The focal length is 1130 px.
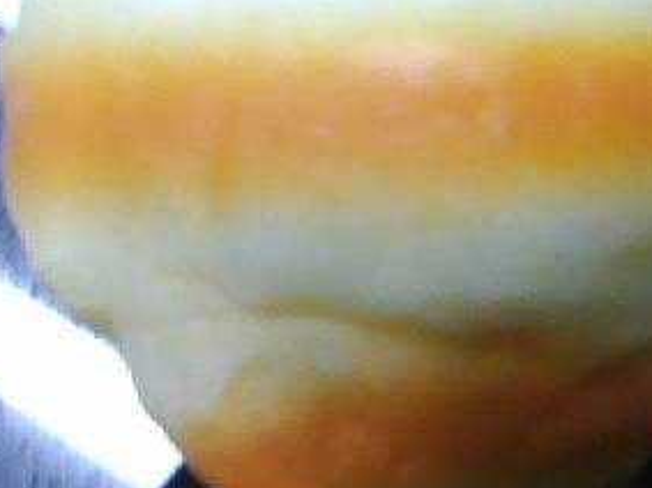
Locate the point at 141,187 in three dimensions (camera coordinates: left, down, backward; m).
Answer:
(0.014, -0.004, -0.087)

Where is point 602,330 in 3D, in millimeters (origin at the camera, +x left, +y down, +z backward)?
(-20, 6, -83)

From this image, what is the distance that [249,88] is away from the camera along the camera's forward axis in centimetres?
8.1

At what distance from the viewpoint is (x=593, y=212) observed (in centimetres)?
7.8

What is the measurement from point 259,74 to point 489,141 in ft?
0.056

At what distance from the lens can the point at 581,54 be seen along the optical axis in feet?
0.254

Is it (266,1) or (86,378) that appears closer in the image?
(266,1)

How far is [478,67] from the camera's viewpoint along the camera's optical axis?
0.077 m

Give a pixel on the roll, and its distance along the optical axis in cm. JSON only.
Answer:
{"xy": [450, 166], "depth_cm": 7.8}

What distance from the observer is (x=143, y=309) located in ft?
0.302

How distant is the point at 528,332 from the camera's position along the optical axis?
8.2 centimetres

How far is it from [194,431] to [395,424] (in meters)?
0.018

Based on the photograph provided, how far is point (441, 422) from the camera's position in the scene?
8.5 centimetres

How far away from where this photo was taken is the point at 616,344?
84 mm

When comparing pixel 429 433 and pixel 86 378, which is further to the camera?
pixel 86 378

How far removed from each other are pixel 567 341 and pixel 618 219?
0.010m

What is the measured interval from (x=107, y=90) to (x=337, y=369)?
27 millimetres
